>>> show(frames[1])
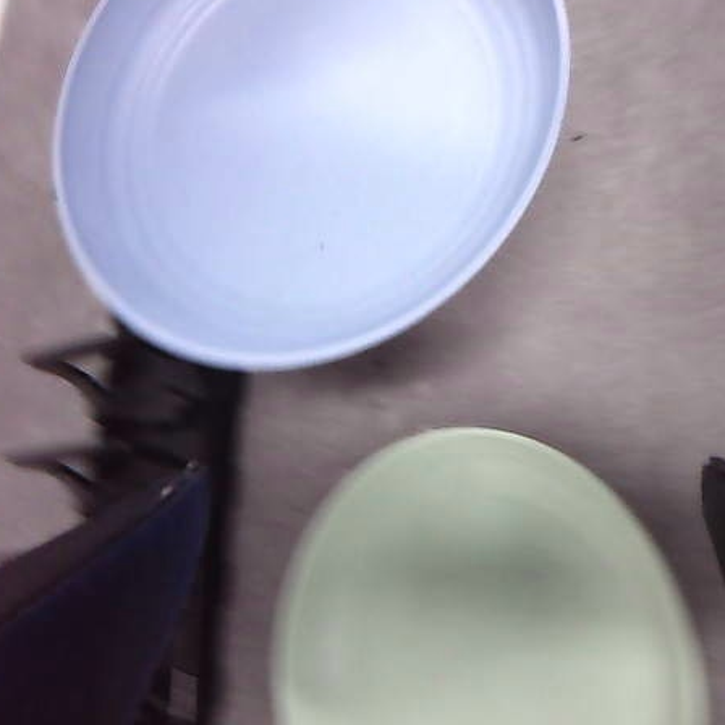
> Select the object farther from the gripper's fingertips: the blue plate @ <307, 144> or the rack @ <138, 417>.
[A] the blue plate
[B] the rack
B
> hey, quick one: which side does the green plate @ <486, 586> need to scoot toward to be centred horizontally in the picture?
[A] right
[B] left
B
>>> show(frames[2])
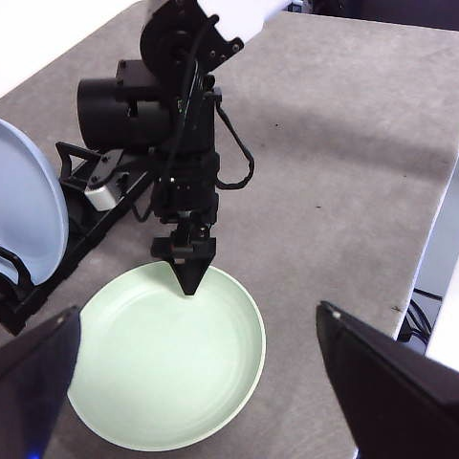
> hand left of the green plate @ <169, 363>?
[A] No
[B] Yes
A
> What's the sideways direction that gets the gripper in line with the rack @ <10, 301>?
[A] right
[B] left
B
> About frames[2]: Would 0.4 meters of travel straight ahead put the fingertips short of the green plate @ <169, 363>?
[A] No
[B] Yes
A
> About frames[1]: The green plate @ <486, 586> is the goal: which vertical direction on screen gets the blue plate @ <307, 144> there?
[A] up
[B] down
B
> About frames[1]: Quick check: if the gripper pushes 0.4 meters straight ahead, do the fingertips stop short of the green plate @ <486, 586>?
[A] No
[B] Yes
A
